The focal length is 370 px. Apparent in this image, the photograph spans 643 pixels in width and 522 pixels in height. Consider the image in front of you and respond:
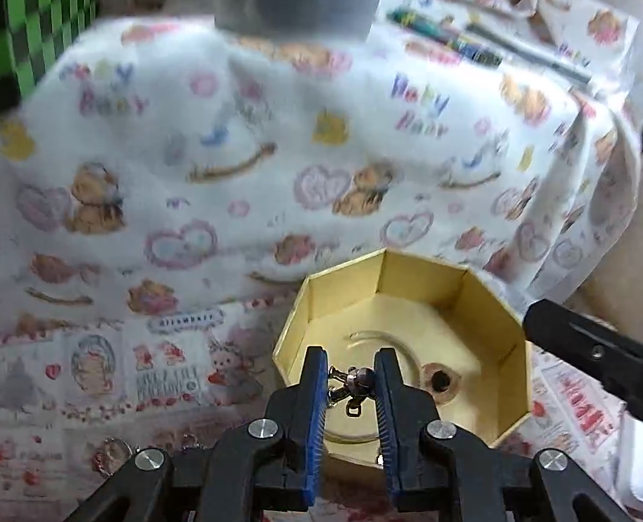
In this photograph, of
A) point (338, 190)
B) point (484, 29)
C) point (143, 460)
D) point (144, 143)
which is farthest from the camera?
point (484, 29)

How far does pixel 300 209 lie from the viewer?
0.184m

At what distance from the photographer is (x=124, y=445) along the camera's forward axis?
14.7cm

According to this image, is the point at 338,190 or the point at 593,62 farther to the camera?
the point at 593,62

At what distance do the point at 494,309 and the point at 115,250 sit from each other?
0.652ft

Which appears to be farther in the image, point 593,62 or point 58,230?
point 593,62

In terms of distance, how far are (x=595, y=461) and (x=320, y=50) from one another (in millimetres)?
281

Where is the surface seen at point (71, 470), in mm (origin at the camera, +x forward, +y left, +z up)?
(130, 125, -102)

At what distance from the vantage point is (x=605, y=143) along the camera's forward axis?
20.8 cm

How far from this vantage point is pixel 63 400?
0.153 m

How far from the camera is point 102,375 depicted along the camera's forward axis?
0.556ft

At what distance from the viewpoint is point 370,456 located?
160mm

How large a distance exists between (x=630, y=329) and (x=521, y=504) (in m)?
0.324

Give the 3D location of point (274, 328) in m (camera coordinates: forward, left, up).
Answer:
(0.210, 0.027, -0.039)

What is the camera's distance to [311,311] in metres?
0.209

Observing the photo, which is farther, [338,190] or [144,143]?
[338,190]

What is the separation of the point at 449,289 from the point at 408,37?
0.487 feet

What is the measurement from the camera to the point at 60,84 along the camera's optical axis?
0.321 feet

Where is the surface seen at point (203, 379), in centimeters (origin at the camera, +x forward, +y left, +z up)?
(18.0, 6.2, -6.1)

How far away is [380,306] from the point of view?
224 millimetres

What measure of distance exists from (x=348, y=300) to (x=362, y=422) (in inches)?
2.92

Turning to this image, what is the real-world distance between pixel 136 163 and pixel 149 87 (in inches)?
1.30

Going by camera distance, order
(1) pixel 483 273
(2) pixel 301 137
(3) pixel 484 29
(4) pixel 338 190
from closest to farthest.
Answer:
1. (2) pixel 301 137
2. (4) pixel 338 190
3. (3) pixel 484 29
4. (1) pixel 483 273
